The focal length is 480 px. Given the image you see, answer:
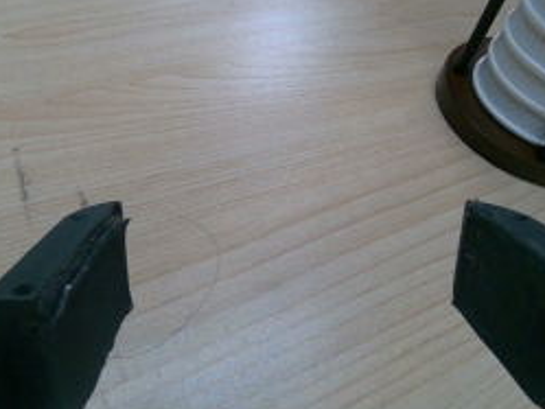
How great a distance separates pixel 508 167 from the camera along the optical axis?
232mm

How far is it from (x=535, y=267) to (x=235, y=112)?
0.558ft

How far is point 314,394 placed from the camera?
15.6 centimetres

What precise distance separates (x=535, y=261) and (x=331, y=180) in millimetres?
137

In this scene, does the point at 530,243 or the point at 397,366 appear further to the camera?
the point at 397,366

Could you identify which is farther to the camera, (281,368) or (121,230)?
(281,368)

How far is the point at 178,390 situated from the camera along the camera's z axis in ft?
0.49

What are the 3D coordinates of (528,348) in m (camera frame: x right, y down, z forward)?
(0.042, 0.024, 0.080)

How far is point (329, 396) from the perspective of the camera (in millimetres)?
156

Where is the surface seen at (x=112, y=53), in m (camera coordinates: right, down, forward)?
(-0.083, -0.078, 0.240)

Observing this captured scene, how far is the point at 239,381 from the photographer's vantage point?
0.15m

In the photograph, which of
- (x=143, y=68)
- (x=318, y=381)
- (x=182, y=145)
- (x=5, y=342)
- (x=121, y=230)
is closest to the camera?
(x=5, y=342)

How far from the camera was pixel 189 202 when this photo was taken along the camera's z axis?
19.2cm

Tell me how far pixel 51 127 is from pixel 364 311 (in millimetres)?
153

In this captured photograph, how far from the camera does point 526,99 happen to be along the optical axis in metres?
0.22

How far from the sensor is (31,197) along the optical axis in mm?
181

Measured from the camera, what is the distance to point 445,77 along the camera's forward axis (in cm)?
25.5

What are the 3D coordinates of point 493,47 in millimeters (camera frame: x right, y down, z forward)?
(108, -77, 238)

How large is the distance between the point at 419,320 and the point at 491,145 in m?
0.10

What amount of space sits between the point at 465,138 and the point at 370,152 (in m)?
0.05

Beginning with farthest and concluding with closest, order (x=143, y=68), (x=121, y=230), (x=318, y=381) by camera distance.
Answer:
(x=143, y=68) > (x=318, y=381) > (x=121, y=230)
